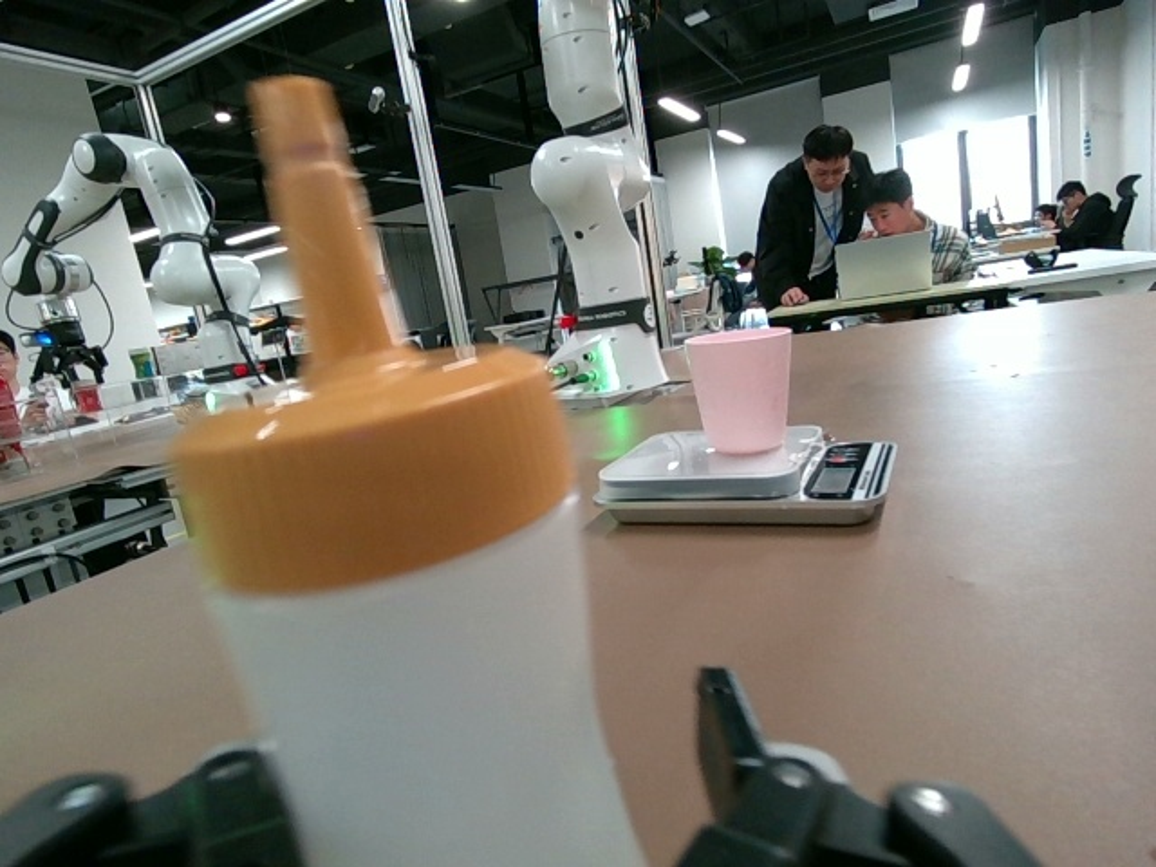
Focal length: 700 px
the pink cup at column 741, row 369 grasp width: 6 centimetres
the bottle at column 383, row 519 z-depth: 8 centimetres
estimated 3D distance, the scale at column 672, row 479 to the pink cup at column 741, row 369: 9 centimetres
